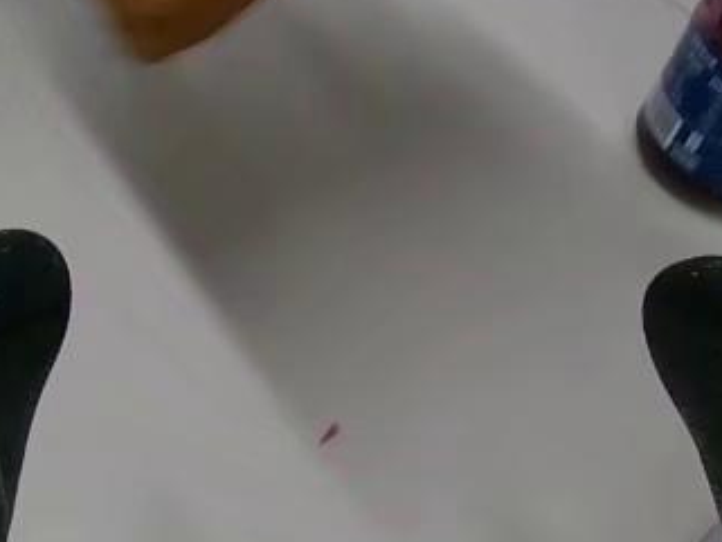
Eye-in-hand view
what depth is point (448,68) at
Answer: Approximately 329 mm
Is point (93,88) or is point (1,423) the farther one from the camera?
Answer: Point (93,88)
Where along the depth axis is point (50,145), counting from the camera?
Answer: Approximately 275 mm
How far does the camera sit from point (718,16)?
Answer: Approximately 265 mm
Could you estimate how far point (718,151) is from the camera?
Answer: Approximately 280 mm
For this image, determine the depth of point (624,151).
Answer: Approximately 315 mm
